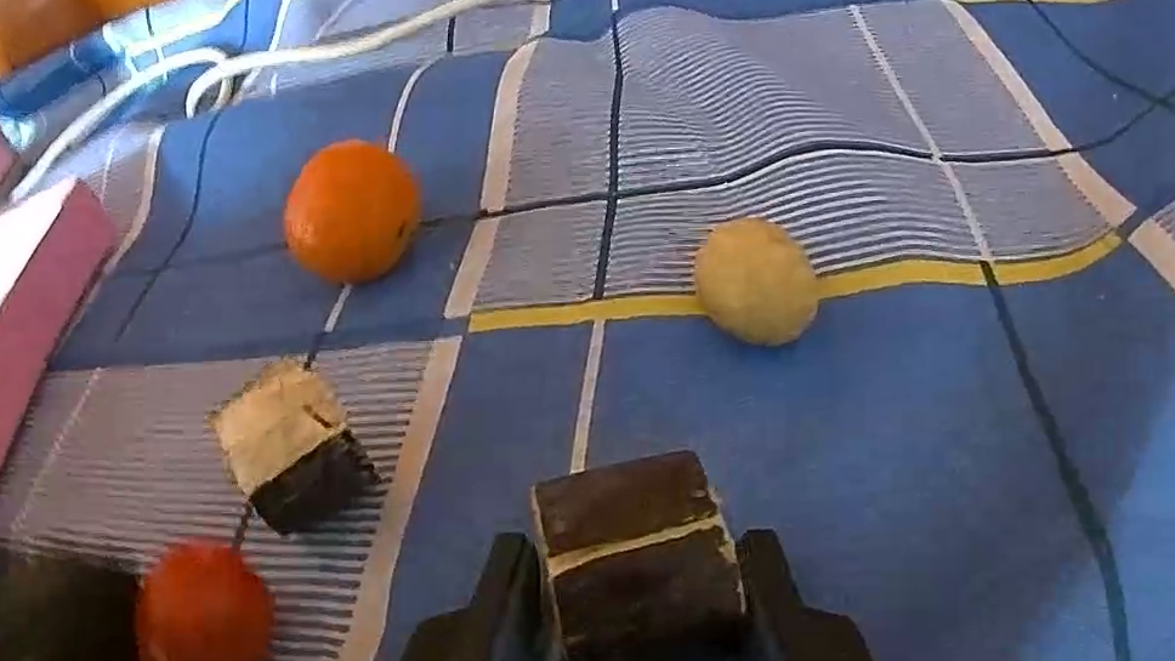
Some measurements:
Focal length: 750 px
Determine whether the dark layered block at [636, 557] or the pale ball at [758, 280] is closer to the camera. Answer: the dark layered block
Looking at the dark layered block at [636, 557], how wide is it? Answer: around 2.7 cm
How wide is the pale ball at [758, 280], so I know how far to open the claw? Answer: around 2.9 cm
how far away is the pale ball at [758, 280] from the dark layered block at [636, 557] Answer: around 6.9 cm
